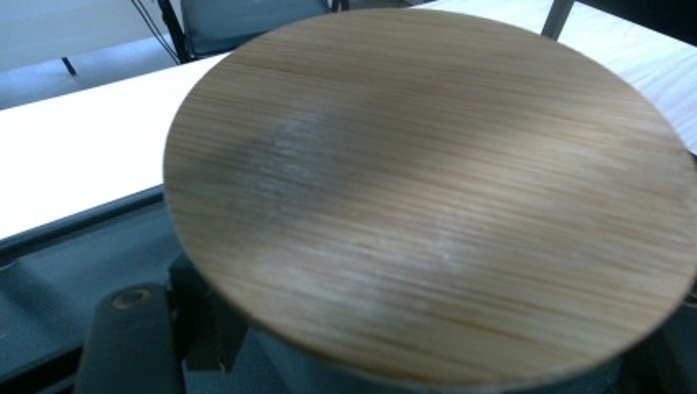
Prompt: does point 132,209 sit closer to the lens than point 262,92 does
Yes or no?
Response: No.

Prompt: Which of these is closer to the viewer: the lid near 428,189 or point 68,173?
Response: The lid near 428,189.

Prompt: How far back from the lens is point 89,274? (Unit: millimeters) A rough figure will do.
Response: 173 millimetres.

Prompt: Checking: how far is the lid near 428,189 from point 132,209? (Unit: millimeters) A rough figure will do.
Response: 204 millimetres.

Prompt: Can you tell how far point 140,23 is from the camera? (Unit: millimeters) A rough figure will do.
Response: 1201 millimetres.

